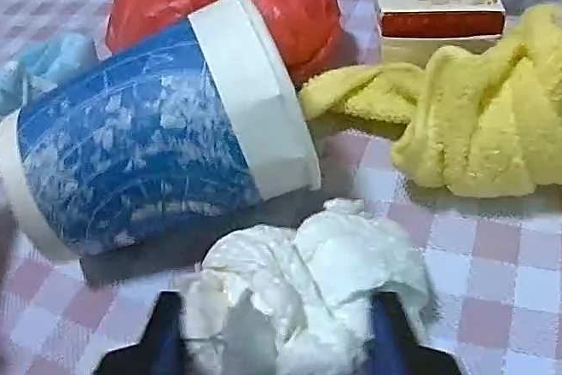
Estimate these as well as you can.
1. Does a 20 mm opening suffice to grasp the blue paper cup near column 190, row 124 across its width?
no
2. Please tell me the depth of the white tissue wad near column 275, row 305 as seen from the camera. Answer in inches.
about 4.5 in
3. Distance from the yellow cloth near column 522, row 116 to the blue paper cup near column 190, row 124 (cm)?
about 8.9 cm
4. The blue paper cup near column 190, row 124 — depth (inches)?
about 5.2 in
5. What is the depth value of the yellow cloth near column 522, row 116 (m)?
about 0.132 m
